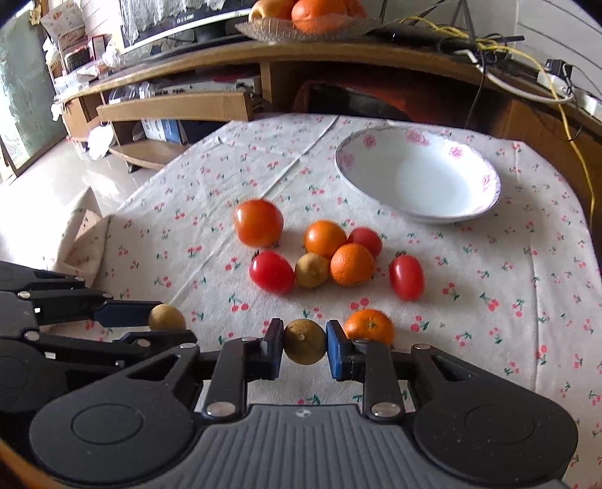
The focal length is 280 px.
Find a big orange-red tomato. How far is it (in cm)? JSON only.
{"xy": [258, 222], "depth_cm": 22.5}
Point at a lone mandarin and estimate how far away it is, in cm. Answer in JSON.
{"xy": [370, 326], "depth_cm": 16.8}
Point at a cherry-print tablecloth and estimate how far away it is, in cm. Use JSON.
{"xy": [489, 301], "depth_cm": 19.1}
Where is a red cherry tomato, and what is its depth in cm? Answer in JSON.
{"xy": [271, 272], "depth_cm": 20.3}
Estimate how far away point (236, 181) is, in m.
0.323
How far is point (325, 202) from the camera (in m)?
0.283
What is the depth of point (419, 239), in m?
0.241
